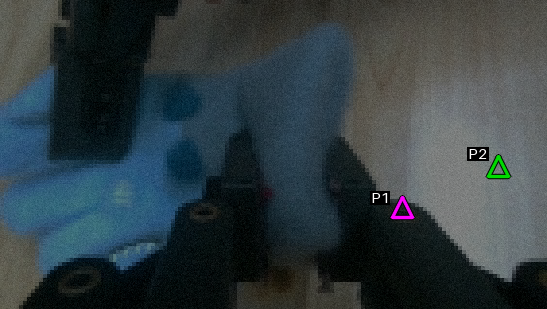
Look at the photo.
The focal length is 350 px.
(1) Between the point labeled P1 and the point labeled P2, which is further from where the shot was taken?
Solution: The point labeled P2
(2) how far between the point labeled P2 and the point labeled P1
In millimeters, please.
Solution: 78 mm
